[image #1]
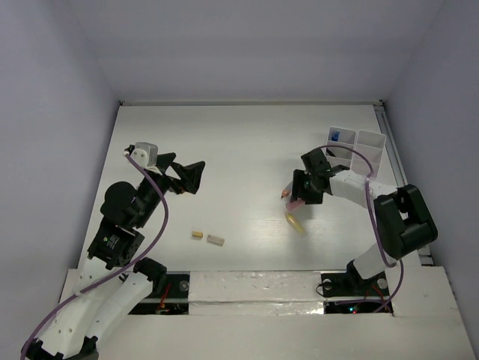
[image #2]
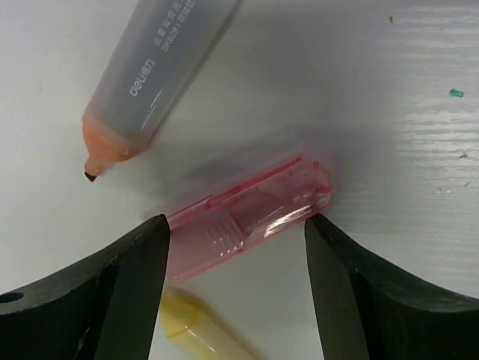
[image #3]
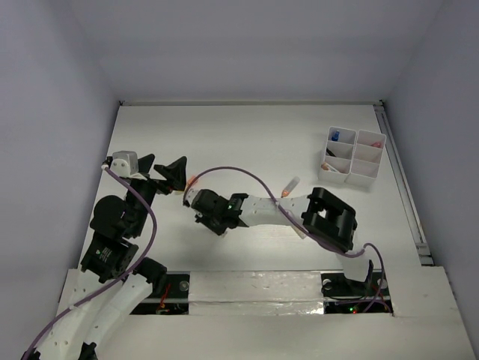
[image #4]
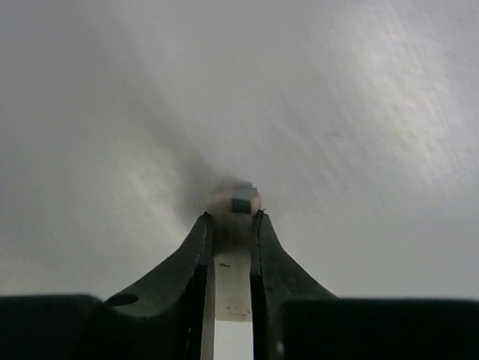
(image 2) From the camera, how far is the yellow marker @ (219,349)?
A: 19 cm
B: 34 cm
A: 19 cm

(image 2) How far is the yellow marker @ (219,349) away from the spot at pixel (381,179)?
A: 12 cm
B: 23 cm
A: 12 cm

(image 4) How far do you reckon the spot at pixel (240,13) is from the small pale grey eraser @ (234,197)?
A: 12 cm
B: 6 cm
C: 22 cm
B: 6 cm

